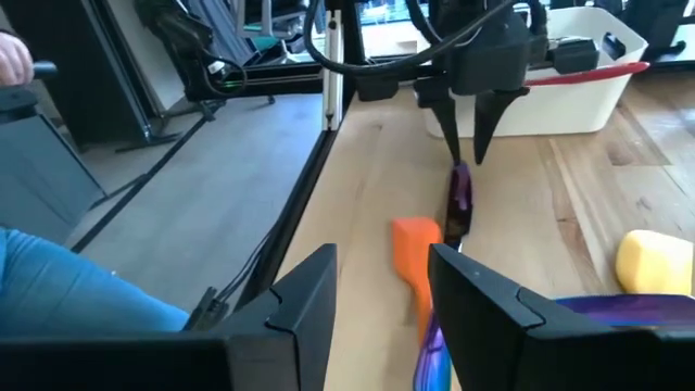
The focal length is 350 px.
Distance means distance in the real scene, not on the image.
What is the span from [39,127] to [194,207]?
81.1 centimetres

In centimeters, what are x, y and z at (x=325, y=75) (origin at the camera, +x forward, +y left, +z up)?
(43.7, 3.6, 15.0)

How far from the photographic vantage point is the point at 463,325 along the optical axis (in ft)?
0.263

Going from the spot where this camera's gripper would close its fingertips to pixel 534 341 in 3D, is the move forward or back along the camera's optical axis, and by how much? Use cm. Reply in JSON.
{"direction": "back", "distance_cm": 5.4}

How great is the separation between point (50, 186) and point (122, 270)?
61.9 centimetres

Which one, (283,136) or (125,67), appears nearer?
(283,136)

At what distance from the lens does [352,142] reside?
0.404 meters

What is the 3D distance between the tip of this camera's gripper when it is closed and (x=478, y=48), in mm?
167

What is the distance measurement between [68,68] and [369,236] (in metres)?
2.666

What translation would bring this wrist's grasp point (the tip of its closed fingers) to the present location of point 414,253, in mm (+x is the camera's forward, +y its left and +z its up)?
(155, -35, -25)

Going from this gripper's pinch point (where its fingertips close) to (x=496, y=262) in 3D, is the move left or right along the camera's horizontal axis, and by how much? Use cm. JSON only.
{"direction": "right", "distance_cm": 9.3}

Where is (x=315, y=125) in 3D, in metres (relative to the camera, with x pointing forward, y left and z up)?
(2.130, 0.235, 0.424)

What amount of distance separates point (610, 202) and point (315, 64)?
431 mm

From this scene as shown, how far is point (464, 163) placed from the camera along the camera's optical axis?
341mm

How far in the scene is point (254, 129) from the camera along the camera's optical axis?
2228 millimetres

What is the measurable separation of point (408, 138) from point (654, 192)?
0.222m

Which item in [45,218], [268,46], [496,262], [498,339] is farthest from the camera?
[268,46]

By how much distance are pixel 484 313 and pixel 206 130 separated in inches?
99.33

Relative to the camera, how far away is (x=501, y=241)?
26.7 centimetres

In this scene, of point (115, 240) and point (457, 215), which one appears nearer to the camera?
point (457, 215)

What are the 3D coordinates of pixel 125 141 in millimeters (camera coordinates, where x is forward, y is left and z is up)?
(2429, 1602, 375)

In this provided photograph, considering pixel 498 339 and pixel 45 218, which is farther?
pixel 45 218

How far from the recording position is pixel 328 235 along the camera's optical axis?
30.1 centimetres

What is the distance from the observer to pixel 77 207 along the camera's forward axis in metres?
1.769

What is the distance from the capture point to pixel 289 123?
2.213 m

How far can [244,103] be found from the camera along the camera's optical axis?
8.454ft

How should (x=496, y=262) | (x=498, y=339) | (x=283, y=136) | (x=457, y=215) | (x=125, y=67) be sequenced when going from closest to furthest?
(x=498, y=339) → (x=496, y=262) → (x=457, y=215) → (x=283, y=136) → (x=125, y=67)
